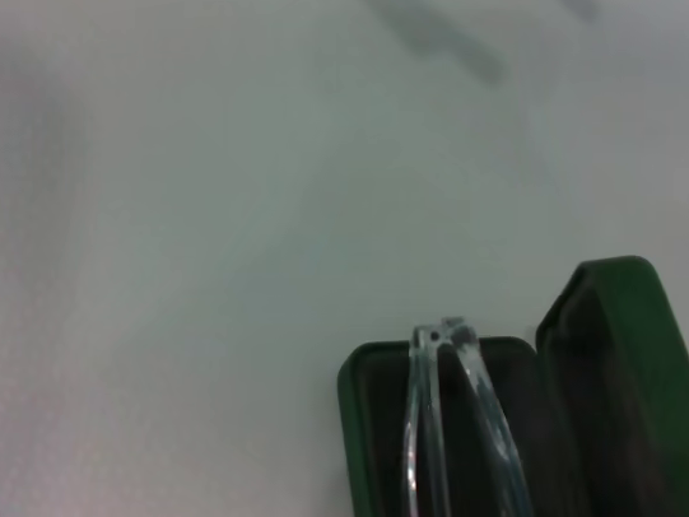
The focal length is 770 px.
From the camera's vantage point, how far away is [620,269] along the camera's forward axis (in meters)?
0.19

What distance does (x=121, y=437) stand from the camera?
204 millimetres

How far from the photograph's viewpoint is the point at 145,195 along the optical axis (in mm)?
238

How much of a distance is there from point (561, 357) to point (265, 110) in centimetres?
12.8

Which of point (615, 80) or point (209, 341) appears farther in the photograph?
point (615, 80)

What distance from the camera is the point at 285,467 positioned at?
0.702ft

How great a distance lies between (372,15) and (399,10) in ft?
0.04

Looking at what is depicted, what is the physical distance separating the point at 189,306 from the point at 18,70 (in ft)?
0.31

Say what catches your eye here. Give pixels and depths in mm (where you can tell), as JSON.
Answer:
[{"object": "clear glasses", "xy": [411, 461]}, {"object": "case", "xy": [354, 459], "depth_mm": 216}, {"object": "lid", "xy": [636, 383], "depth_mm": 180}]

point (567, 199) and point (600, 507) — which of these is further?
point (567, 199)

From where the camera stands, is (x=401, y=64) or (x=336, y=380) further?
(x=401, y=64)

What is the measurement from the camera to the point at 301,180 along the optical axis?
25.8 centimetres

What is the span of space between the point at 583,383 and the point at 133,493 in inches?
4.76

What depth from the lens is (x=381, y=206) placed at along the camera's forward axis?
263 millimetres

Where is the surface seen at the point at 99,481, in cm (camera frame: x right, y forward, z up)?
(-6.2, 19.8, -5.6)

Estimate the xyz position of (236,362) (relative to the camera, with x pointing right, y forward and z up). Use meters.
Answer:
(-0.031, 0.223, -0.030)

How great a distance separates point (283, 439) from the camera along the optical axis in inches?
8.55

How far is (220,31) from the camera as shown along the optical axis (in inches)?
10.93
